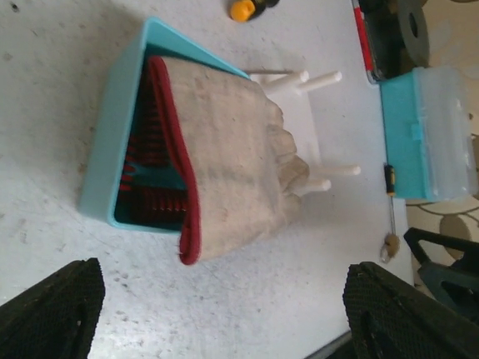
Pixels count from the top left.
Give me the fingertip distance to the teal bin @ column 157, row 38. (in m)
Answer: roughly 0.199 metres
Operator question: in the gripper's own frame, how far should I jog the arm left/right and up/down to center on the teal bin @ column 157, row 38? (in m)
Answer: 0.053 metres left / 0.053 metres up
